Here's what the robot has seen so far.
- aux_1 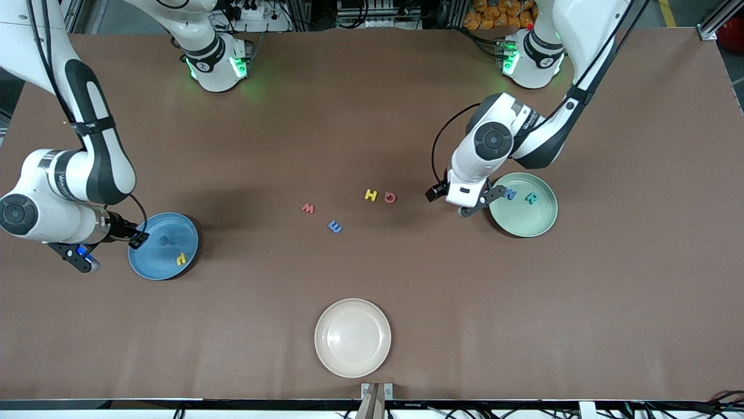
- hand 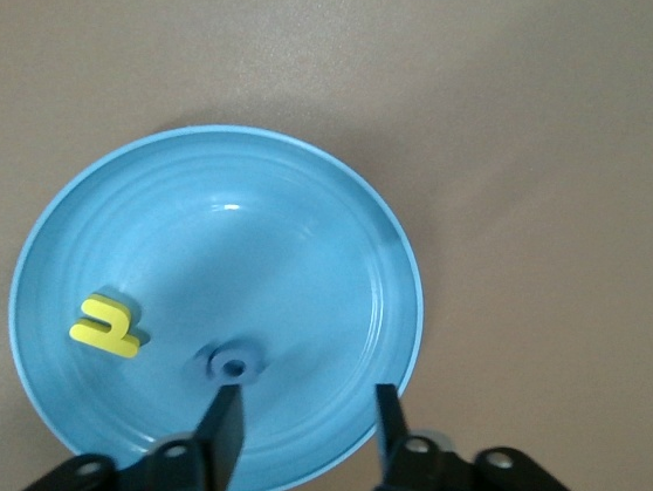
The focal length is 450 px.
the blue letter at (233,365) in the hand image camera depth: 25 centimeters
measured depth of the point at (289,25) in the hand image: 22 centimeters
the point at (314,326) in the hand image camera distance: 25 centimeters
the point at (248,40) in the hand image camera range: 22 centimeters
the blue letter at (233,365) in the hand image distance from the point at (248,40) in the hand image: 17 centimeters
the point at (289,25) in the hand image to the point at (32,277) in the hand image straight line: 17 centimeters
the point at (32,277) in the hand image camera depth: 21 centimeters
